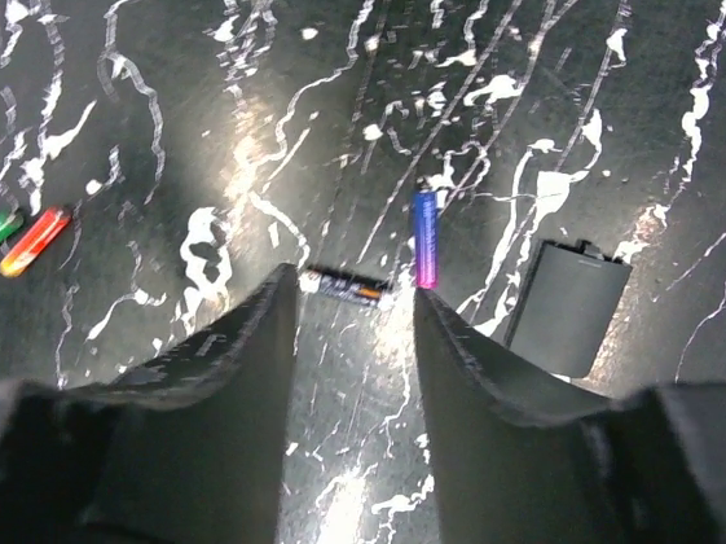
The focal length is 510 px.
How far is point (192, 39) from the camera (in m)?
0.218
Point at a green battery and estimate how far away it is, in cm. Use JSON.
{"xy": [3, 223], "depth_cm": 24.3}
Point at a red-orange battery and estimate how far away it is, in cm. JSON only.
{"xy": [55, 219], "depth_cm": 23.8}
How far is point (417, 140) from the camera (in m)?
0.217
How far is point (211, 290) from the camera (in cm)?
24.6
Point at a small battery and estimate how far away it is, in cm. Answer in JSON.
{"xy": [357, 290], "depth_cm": 22.7}
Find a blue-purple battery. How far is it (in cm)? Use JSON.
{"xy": [423, 200], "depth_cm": 21.4}
